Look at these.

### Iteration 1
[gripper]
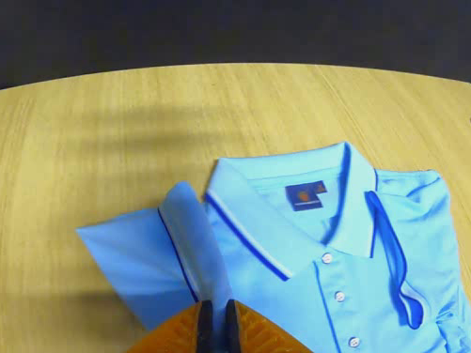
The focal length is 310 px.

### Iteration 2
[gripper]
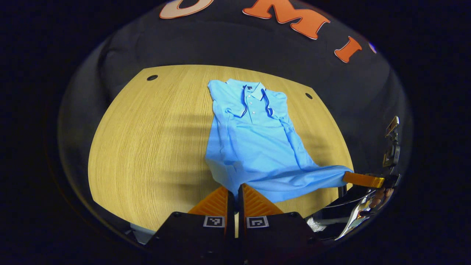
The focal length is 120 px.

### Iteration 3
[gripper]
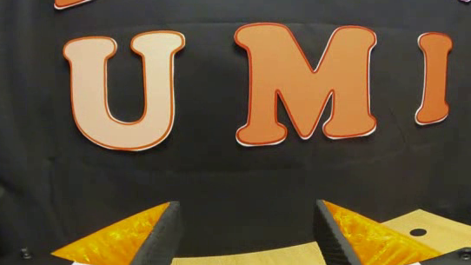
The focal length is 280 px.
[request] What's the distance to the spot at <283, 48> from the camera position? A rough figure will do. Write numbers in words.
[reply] sixty centimetres
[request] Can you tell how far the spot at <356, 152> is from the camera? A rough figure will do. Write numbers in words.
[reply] sixty-nine centimetres
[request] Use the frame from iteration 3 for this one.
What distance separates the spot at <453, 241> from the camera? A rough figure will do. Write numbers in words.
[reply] fifty-eight centimetres
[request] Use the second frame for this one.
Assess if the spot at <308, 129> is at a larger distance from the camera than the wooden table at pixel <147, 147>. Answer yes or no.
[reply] yes
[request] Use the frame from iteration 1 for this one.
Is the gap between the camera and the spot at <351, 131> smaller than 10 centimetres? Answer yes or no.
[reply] no
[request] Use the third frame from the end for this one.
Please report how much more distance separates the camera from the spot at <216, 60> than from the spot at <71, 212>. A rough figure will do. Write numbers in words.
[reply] thirteen centimetres
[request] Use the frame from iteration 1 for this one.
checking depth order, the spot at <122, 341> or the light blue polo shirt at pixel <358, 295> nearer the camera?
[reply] the spot at <122, 341>
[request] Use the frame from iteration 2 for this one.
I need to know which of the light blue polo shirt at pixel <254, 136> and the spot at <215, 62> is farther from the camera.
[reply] the spot at <215, 62>
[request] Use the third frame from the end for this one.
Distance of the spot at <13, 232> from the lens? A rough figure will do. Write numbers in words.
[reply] twenty-one centimetres
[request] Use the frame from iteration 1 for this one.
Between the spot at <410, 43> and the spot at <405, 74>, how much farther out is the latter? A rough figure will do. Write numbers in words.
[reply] eight centimetres
